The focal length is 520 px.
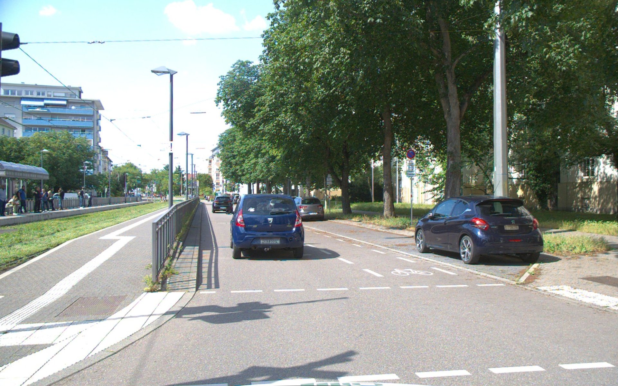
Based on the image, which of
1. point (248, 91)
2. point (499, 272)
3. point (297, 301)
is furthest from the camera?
point (248, 91)

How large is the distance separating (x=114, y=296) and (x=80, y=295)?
0.53 meters

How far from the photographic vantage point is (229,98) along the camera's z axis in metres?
32.0

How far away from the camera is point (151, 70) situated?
14.2m

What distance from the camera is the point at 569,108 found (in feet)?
69.0

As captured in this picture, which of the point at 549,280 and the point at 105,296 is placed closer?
the point at 105,296

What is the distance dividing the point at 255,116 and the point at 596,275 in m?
26.5

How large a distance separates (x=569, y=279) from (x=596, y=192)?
108 ft

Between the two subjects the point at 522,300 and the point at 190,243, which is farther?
the point at 190,243

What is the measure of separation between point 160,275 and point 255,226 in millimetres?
3468

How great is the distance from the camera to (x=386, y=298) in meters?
7.56

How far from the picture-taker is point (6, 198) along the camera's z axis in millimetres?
30650

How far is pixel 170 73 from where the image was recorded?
14.4 meters

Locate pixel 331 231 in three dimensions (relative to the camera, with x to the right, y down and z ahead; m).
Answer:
(0.74, 1.70, 22.57)

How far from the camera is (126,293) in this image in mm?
7643

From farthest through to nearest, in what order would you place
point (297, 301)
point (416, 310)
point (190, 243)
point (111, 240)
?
point (190, 243) > point (111, 240) > point (297, 301) > point (416, 310)

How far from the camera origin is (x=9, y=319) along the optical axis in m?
6.15

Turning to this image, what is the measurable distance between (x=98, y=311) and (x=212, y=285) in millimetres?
2193

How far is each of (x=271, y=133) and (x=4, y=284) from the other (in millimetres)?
21814

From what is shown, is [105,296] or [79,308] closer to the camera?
[79,308]

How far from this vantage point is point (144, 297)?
7470 mm

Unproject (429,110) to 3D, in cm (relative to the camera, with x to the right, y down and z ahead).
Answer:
(517, -337, 2328)

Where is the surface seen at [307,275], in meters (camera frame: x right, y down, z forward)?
(-0.12, 1.51, 9.57)
